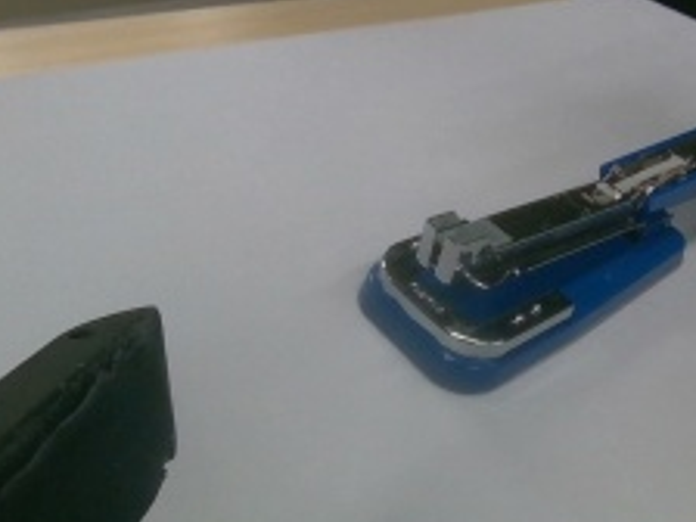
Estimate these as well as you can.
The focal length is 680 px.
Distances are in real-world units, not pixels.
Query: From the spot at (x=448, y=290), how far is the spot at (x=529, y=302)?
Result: About 27 mm
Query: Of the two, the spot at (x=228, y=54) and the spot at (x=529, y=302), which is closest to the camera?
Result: The spot at (x=529, y=302)
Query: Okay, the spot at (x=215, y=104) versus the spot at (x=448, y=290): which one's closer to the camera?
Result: The spot at (x=448, y=290)
